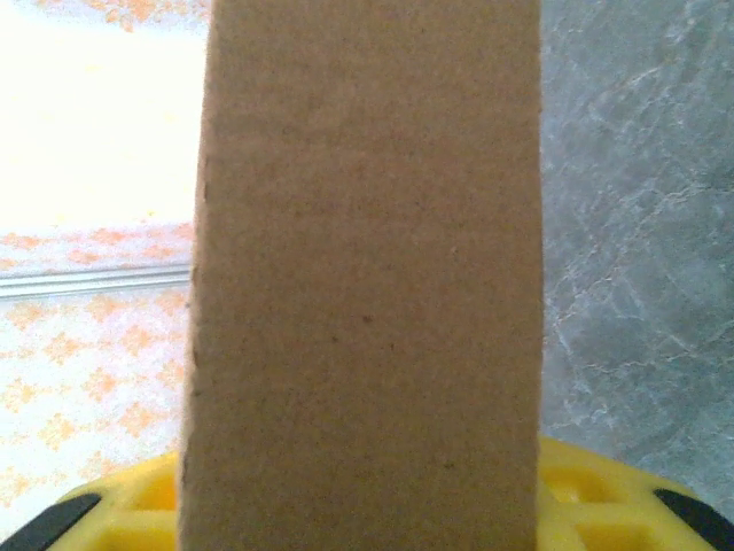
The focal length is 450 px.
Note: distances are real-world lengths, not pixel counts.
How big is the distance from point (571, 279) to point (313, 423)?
0.907ft

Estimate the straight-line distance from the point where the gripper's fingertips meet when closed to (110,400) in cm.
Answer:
84.2

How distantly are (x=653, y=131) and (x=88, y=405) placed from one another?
882 mm

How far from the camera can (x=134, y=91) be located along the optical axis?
46.2 centimetres

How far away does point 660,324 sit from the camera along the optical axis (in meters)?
0.231

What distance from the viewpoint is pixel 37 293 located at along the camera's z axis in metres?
0.775

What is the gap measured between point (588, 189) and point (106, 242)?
2.447ft

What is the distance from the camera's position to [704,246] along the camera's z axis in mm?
205

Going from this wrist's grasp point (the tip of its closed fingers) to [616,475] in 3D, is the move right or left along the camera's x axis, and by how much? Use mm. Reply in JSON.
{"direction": "right", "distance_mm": 37}

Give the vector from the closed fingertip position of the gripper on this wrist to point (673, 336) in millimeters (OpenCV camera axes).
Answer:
(152, -2, 131)

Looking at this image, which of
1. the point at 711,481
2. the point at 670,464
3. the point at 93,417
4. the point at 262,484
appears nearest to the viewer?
the point at 262,484

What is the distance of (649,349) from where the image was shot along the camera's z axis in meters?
0.238

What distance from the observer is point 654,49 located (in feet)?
0.724

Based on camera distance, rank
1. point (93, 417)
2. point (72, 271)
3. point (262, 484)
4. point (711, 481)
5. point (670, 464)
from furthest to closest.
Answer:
point (72, 271)
point (93, 417)
point (670, 464)
point (711, 481)
point (262, 484)

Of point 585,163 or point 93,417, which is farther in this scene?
point 93,417

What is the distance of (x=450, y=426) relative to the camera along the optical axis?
0.052m

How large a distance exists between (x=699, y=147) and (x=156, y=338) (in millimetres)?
855

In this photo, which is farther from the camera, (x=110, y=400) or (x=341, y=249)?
(x=110, y=400)

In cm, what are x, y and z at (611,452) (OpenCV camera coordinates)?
(14.6, 11.0, 26.9)

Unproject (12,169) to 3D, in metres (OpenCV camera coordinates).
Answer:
(-0.430, -0.123, 0.531)

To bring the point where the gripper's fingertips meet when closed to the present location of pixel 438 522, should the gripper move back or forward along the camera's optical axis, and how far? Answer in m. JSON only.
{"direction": "back", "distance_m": 0.042}

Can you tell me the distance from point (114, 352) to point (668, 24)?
34.97 inches

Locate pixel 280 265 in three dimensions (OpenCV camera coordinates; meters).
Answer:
(-0.010, -0.001, 0.051)

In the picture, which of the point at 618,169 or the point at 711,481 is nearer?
the point at 711,481

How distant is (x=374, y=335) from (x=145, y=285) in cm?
90.8

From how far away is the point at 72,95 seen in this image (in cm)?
45.2

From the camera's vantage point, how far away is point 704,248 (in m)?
0.205
